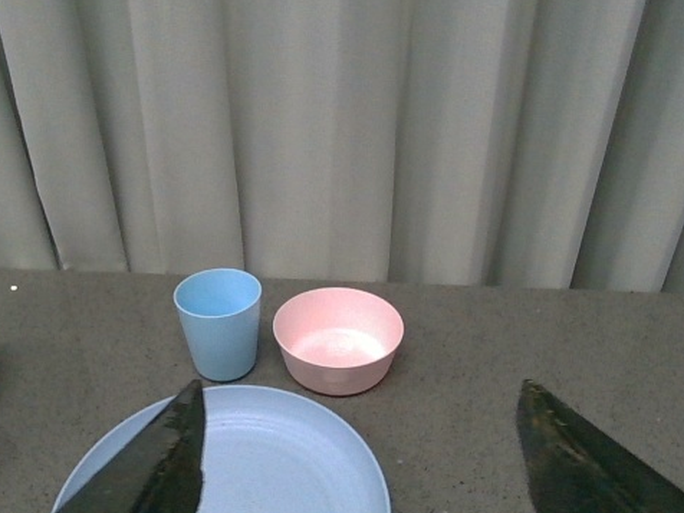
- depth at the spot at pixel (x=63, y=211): 64 centimeters
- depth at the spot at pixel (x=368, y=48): 56 centimeters
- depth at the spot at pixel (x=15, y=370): 53 centimeters
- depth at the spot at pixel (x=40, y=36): 53 centimeters
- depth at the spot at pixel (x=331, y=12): 53 centimeters
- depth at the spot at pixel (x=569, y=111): 60 centimeters
